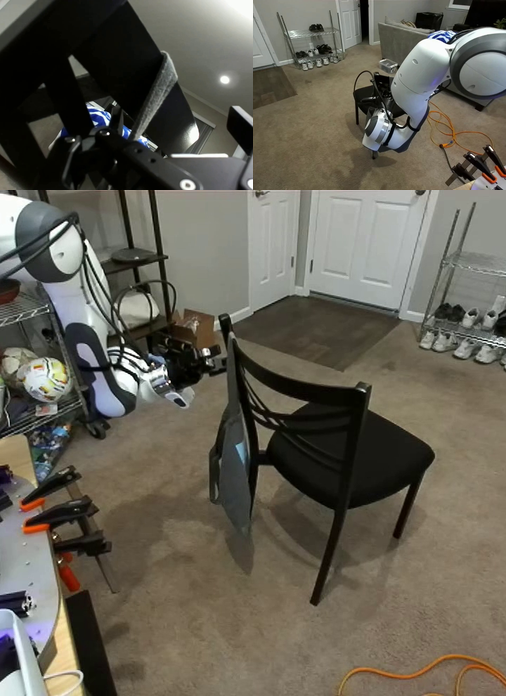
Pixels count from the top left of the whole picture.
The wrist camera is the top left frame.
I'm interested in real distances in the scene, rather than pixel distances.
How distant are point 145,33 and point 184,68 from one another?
3.954 metres

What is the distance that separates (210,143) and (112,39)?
460.0cm

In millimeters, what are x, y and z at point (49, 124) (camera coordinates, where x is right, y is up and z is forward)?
(-588, -227, 1527)

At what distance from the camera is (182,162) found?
0.300ft

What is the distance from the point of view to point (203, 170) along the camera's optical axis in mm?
85

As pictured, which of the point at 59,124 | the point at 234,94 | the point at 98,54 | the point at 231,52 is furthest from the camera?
the point at 234,94

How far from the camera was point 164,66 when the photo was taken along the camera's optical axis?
0.484 feet

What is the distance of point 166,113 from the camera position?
181 millimetres

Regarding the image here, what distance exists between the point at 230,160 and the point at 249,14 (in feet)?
8.174

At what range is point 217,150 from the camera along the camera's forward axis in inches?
161.36

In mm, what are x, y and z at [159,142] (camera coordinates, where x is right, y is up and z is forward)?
(34, -50, 199)

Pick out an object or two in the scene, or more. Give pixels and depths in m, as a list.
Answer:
- fuzzy grey strap (158, 92): 0.153 m

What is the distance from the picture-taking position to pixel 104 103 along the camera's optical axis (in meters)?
4.879

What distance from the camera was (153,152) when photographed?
0.090 meters

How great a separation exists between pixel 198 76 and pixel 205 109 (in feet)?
3.419

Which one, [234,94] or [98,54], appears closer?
[98,54]

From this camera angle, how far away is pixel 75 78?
0.432 ft

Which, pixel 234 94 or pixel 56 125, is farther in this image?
pixel 234 94
